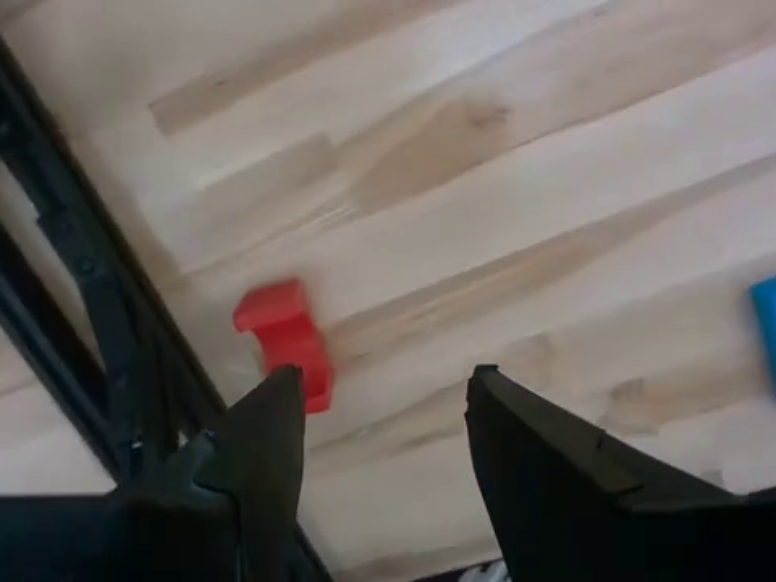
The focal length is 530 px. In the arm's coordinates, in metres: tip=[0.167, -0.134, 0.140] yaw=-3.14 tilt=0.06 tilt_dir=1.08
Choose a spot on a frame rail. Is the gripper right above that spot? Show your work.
Frame rail: pixel (86, 299)
Where the gripper would land: (371, 211)
Error right in the image ≈ -0.130 m
Error up in the image ≈ -0.035 m
Image right, in the arm's axes = (cos(yaw), sin(yaw)) = (cos(-3.14), sin(-3.14)) = (-1.000, -0.002)
Image up, in the arm's axes = (-sin(yaw), cos(yaw)) = (0.002, -1.000)
Move = error right × image right + error up × image up = -0.130 × (-1.000, -0.002) + (-0.035) × (0.002, -1.000) = (0.130, 0.035) m
New position = tip + move = (0.167, -0.134) + (0.130, 0.035) = (0.297, -0.099) m
Distance to move = √(0.130² + 0.035²) = 0.135 m
Lined up (within 0.02 m)? 0.135 ≥ 0.02, so no
